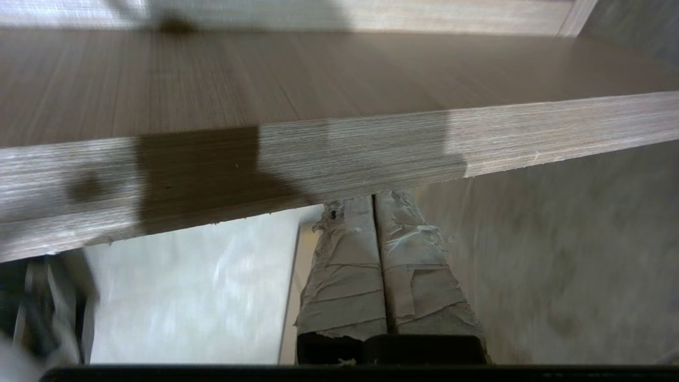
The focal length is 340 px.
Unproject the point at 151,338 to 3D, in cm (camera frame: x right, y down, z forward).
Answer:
(-44.8, 34.7, 79.5)

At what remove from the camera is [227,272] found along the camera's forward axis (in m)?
0.80

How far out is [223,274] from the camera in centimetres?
80.0

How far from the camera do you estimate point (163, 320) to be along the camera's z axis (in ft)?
2.59

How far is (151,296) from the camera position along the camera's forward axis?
0.75m

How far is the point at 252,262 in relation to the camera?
819 mm

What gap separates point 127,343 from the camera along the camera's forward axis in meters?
0.78

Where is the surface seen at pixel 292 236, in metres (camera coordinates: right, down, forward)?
(-0.122, 0.111, 0.835)

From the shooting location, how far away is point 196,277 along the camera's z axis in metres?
0.78

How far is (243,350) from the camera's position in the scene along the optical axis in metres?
0.94

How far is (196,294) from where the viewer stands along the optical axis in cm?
79.4
